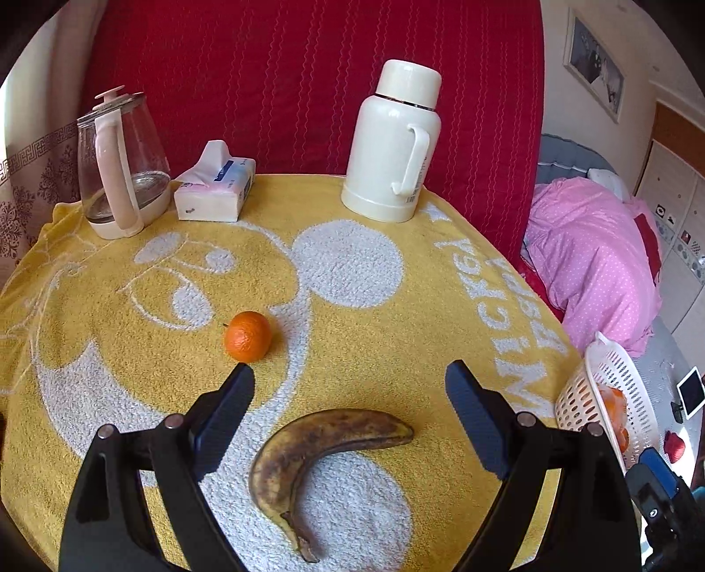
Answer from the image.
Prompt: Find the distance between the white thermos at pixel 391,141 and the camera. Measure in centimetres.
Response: Its depth is about 31.3 cm.

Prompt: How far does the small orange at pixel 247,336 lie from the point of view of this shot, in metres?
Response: Approximately 0.182 m.

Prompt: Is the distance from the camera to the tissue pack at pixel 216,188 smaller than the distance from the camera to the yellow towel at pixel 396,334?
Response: No.

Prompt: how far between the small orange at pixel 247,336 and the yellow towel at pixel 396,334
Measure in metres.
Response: I'd say 0.133 m.

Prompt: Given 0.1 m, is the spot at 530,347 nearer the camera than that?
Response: No.

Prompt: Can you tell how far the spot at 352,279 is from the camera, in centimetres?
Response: It's roughly 28.9 cm from the lens.

